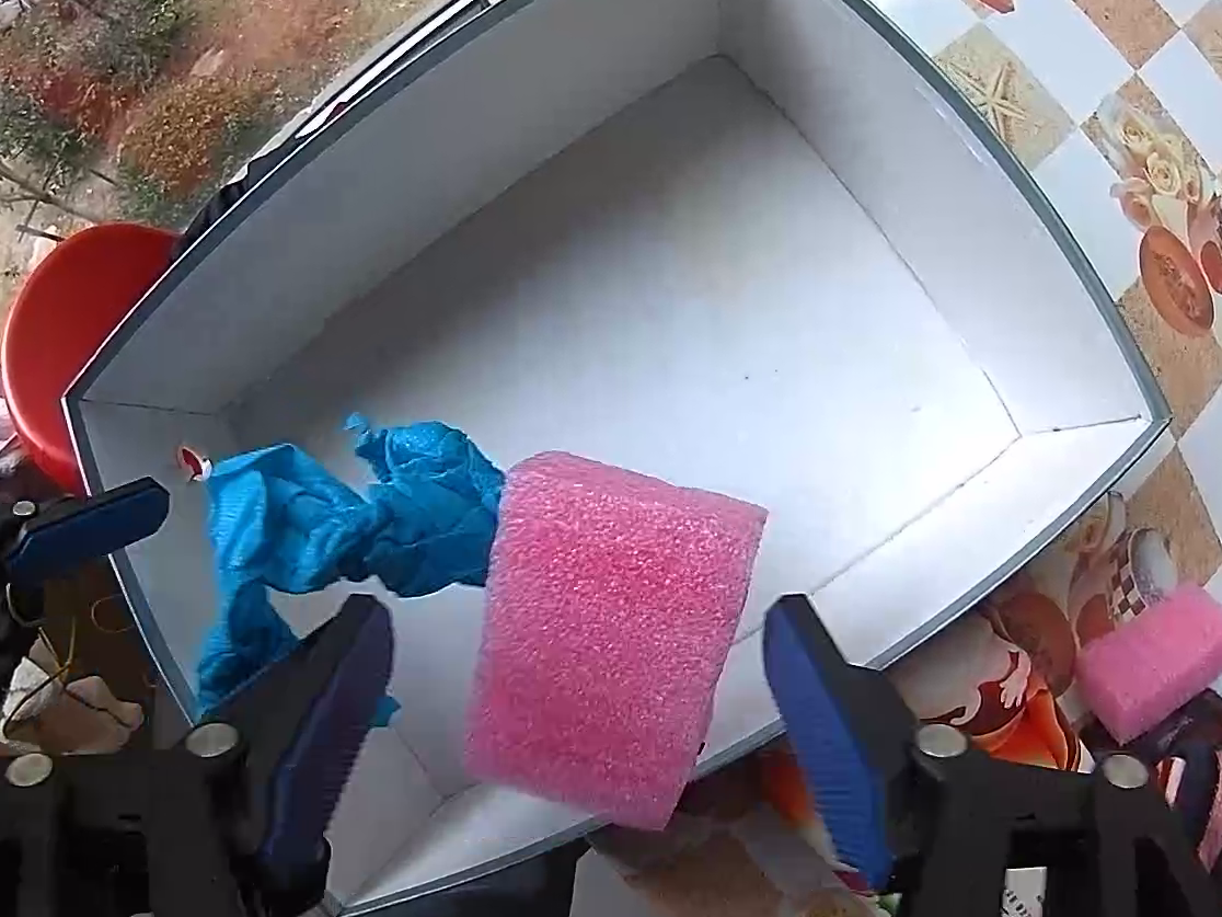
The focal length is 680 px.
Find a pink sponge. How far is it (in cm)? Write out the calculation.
Position in the image: (621, 577)
Edges: (487, 609), (719, 671)
Apparent span = √((719 − 487)² + (671 − 609)²) = 240 px
Real span ≈ 4.5 cm
Depth = focal length × real span ÷ apparent span = 680 × 4.5 ÷ 240 = 12.8 cm
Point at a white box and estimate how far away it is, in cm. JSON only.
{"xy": [676, 216], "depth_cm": 25.0}
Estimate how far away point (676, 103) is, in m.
0.252
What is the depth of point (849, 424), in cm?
23.2
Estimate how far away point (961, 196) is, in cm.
16.6
